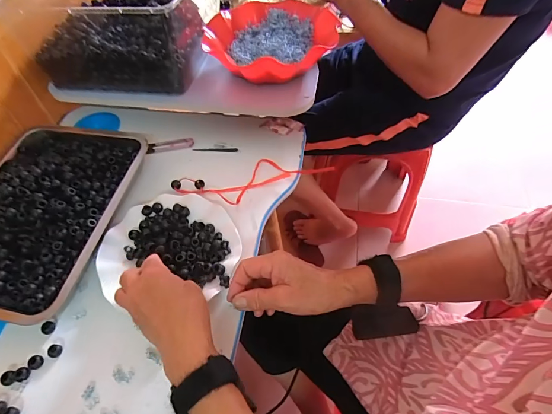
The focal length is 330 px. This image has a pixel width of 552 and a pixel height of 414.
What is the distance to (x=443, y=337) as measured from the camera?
411 mm

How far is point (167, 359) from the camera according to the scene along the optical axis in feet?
0.932

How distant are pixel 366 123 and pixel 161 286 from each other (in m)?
0.616

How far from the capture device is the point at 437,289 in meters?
0.391

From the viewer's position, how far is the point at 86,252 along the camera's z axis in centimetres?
40.1

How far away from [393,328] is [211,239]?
248 mm

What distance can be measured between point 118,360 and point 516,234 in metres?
0.465

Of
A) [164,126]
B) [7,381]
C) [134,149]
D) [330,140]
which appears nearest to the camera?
[7,381]

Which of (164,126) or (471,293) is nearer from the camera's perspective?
(471,293)

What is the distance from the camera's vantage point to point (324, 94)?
40.48 inches

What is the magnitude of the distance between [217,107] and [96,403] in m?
0.436

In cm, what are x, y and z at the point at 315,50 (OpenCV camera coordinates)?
(5.8, -23.6, 50.8)

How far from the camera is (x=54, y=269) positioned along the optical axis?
16.21 inches

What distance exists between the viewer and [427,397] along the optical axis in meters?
0.363

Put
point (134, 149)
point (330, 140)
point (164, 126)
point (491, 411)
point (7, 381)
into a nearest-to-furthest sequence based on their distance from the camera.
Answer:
point (491, 411) < point (7, 381) < point (134, 149) < point (164, 126) < point (330, 140)

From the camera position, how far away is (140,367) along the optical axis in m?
0.367

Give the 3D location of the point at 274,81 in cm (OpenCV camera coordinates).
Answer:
(-0.5, -20.7, 54.9)

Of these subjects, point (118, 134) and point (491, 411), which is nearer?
point (491, 411)

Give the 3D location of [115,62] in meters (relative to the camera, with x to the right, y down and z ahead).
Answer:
(-0.254, -0.227, 0.500)

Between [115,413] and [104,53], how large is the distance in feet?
1.607

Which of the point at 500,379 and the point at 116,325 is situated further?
the point at 116,325

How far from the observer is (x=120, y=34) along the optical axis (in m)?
0.550

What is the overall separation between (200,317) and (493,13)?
1.997ft
